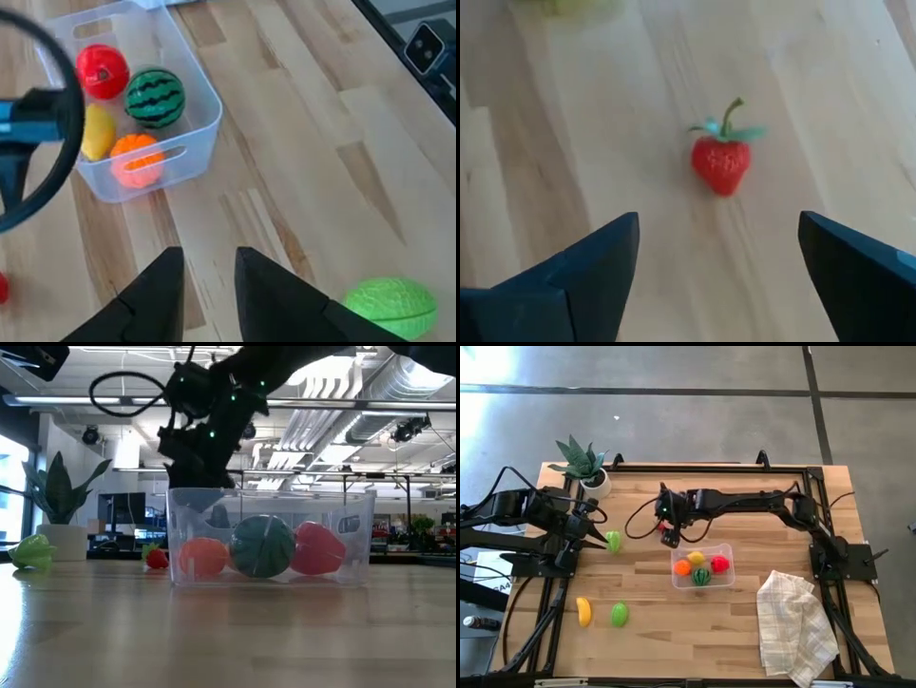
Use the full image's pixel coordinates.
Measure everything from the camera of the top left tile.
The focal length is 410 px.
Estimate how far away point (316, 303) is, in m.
0.074
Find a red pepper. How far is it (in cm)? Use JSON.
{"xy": [102, 71], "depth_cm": 44.0}
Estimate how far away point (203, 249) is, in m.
0.374
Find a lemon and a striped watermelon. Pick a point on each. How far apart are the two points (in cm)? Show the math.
Lemon: at (100, 130), depth ≈ 39.9 cm
Striped watermelon: at (154, 97), depth ≈ 39.9 cm
Offset in the image plane ≈ 6.2 cm
Depth offset = 39.9 - 39.9 = 0.0 cm
Total distance = √(offset in the image plane² + depth offset²) = √(6.2² + 0.0²) = 6.2 cm
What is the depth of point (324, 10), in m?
0.531
